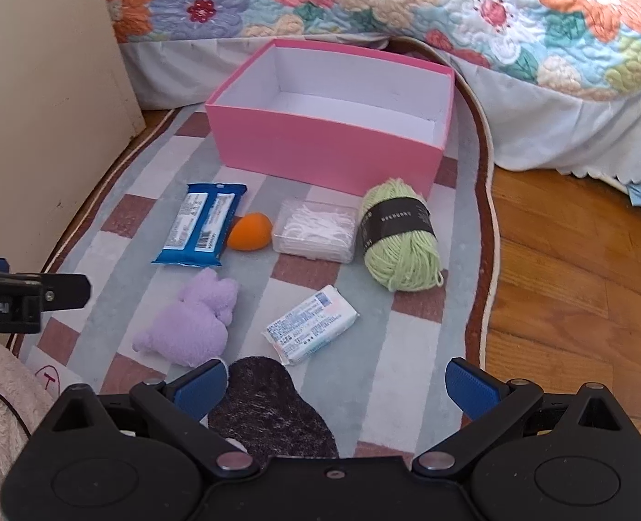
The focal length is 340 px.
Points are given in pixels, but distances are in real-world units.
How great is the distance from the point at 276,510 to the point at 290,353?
262 millimetres

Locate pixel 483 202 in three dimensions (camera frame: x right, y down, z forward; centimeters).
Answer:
(22.1, -8.2, 42.8)

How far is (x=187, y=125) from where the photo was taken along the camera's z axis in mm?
516

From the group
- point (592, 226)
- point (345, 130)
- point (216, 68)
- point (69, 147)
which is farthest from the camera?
point (216, 68)

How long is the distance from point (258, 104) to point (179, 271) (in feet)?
0.937

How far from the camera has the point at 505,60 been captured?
1.166 ft

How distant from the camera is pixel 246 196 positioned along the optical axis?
0.424 m

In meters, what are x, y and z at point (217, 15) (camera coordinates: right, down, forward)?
(-0.172, -0.403, 0.440)

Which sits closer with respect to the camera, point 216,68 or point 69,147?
point 69,147

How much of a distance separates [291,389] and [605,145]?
1.924 ft

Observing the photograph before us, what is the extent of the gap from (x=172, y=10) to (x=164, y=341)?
50.4cm

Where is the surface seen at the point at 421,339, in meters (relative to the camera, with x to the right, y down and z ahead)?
(0.101, 0.078, 0.328)

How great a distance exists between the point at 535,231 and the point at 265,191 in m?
0.371

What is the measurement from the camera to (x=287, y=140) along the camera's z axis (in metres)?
0.375

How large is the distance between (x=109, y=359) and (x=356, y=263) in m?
0.295

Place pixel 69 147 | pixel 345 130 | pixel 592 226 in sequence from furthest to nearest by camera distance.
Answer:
pixel 592 226, pixel 69 147, pixel 345 130

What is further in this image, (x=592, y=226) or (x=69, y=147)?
(x=592, y=226)

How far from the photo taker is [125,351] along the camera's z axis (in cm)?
31.8

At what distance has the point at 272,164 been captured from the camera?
1.376 feet

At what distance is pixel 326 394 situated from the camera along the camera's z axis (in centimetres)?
30.0

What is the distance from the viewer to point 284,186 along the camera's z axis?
1.418ft

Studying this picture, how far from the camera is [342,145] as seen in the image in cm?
35.7
